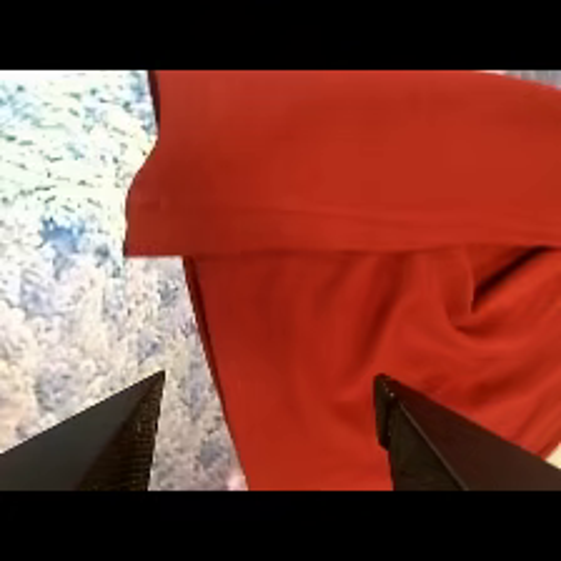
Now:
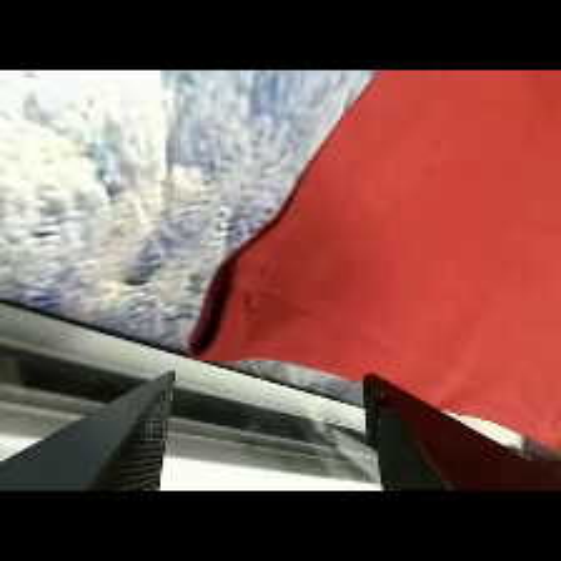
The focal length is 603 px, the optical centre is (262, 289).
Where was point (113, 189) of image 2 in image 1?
out of view
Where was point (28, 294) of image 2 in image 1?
out of view
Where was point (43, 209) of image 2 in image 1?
out of view
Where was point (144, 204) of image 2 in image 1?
out of view
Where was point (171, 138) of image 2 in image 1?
out of view
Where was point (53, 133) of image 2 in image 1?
out of view
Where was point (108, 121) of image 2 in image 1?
out of view
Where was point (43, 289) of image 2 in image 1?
out of view
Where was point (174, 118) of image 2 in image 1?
out of view
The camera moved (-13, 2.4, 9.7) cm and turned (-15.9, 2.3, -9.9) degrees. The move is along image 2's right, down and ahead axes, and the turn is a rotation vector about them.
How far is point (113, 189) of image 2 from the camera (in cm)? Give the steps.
In image 1: out of view, so can't triangulate
Estimated depth ≈ 16.4 cm
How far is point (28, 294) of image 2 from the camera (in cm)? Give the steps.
In image 1: out of view, so can't triangulate
Estimated depth ≈ 17.1 cm
